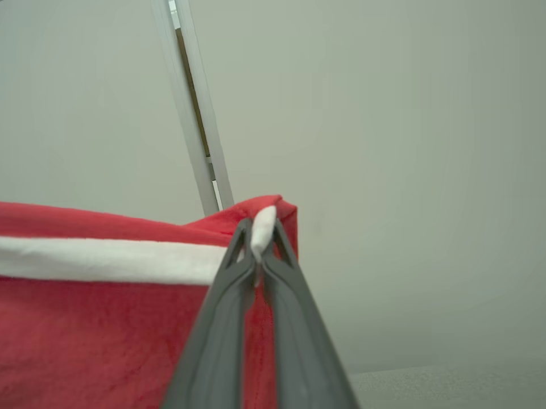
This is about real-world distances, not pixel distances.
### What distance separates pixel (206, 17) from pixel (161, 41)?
121 millimetres.

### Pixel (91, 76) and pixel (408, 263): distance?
895 millimetres.

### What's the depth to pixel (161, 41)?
631 millimetres.

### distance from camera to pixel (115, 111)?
662 millimetres.

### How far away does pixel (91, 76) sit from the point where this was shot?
650 millimetres.

